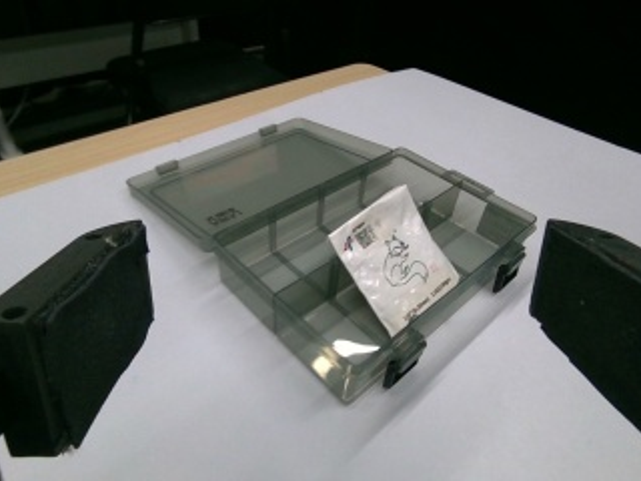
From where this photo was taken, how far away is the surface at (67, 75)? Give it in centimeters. About 144.8cm.
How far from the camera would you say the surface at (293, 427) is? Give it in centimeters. About 23.0cm.
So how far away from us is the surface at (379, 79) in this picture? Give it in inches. About 24.1in.
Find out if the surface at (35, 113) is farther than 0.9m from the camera Yes.
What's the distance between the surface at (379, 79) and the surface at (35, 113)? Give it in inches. About 64.9in.
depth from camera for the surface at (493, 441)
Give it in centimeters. About 23.3cm.
